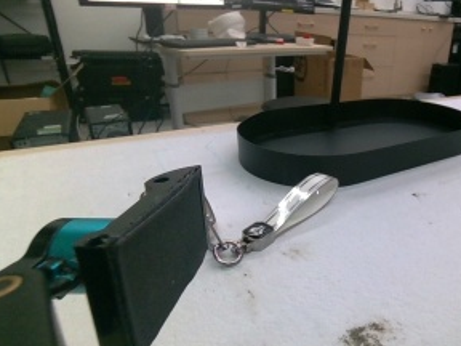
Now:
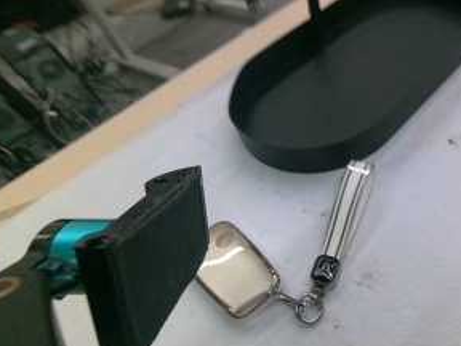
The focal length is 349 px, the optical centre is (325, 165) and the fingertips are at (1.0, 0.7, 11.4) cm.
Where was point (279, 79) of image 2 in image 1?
[290, 135]
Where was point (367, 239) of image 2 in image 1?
[308, 230]
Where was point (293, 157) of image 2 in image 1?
[273, 161]
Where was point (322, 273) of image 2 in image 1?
[254, 231]
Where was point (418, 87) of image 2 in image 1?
[396, 148]
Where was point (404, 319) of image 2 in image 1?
[312, 286]
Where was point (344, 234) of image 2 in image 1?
[288, 215]
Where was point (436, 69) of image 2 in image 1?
[415, 144]
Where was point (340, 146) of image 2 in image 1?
[316, 165]
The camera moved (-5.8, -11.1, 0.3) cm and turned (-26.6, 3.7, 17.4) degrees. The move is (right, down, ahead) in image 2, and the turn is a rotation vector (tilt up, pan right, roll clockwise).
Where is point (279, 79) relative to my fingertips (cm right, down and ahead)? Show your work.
Same point in image 1: (290, 135)
Lens distortion: small
Corrected for the turn = (290, 135) rotated by (26.6, -3.7, -17.4) degrees = (223, -28)
Disparity in y = -28 − 79 = -107 px
Pixels from centre = -28 − 165 = -193 px
Depth = (focal length × move down − pixels from centre × move ahead) ÷ disparity = (349 × (-11.1) − (-193) × 0.3) ÷ (-107) = (-3873.9 − (-57.9)) ÷ (-107) = -3816 ÷ (-107) = 35.7 cm
Right of the camera = (x − centre x) × depth ÷ focal length = (279 − 325) × 35.7 ÷ 349 = -4.7 cm
Down from the camera = (y − centre y) × depth ÷ focal length = (79 − 165) × 35.7 ÷ 349 = -8.8 cm
From the fingertips = (right, down, depth) − fingertips = (-4.7, -8.8, 35.7) − (1.0, 0.7, 11.4) = (-5.7, -9.5, 24.3) cm
Would the fingertips close on that exact spot? no
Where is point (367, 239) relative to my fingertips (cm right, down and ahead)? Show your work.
Same point in image 1: (308, 230)
Lens distortion: small
Corrected for the turn = (308, 230) rotated by (26.6, -3.7, -17.4) degrees = (280, 73)
Disparity in y = 73 − 239 = -166 px
Pixels from centre = 73 − 165 = -92 px
Depth = (focal length × move down − pixels from centre × move ahead) ÷ disparity = (349 × (-11.1) − (-92) × 0.3) ÷ (-166) = (-3873.9 − (-27.6)) ÷ (-166) = -3846.3 ÷ (-166) = 23.2 cm
Right of the camera = (x − centre x) × depth ÷ focal length = (367 − 325) × 23.2 ÷ 349 = 2.8 cm
Down from the camera = (y − centre y) × depth ÷ focal length = (239 − 165) × 23.2 ÷ 349 = 4.9 cm
From the fingertips = (right, down, depth) − fingertips = (2.8, 4.9, 23.2) − (1.0, 0.7, 11.4) = (1.8, 4.2, 11.8) cm
Would the fingertips close on that exact spot? no
